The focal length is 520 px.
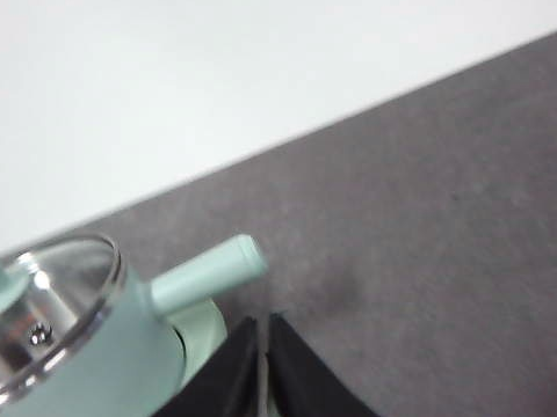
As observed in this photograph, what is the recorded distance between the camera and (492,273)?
39.1cm

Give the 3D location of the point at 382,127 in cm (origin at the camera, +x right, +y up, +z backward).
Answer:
(13.2, 10.3, -67.0)

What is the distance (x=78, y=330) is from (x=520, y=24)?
2.155 ft

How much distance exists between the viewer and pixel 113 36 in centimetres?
72.4

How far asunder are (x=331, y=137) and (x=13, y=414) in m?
0.533

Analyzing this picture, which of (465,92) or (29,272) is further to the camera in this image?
(465,92)

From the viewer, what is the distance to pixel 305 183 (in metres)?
0.637

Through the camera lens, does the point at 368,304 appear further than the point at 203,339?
Yes

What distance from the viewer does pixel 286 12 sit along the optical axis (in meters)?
0.697

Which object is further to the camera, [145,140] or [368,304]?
[145,140]

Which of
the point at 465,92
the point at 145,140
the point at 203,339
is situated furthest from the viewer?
the point at 145,140

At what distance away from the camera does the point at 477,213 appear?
45.4 cm

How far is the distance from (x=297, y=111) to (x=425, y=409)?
51.4 centimetres

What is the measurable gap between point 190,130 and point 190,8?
17.3 centimetres

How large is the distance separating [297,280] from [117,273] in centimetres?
20.0

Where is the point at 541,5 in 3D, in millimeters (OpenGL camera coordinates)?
(331, 257, -674)

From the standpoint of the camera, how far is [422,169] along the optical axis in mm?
550

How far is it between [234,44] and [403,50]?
22.8 cm

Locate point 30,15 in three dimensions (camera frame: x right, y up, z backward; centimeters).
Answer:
(-34.2, 26.7, -71.5)

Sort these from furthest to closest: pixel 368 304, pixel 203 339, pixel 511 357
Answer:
pixel 368 304 → pixel 203 339 → pixel 511 357

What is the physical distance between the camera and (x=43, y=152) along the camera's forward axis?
2.660ft

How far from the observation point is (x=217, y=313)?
40.6 cm

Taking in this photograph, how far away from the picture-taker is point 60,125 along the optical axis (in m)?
0.790
